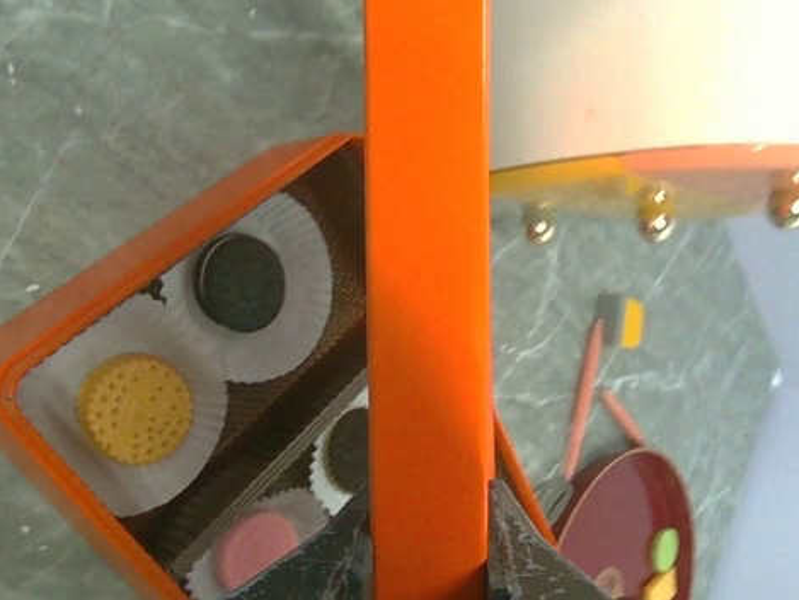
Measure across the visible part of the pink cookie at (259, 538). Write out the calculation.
Physical size: about 4.3 cm
Edge pixels: (215, 569), (289, 519)
Apparent size = sqrt((289 - 215)^2 + (569 - 519)^2) = 89 px
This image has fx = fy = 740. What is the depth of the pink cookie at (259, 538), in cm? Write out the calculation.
Distance from the camera = focal length * physical size / apparent size = 740 * 4.3 / 89 = 35.8 cm
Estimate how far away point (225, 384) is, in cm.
34.8
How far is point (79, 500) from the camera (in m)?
0.267
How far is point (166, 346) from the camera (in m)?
0.321
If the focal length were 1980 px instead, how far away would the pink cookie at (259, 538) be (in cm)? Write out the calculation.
Distance from the camera = focal length * physical size / apparent size = 1980 * 4.3 / 89 = 95.7 cm
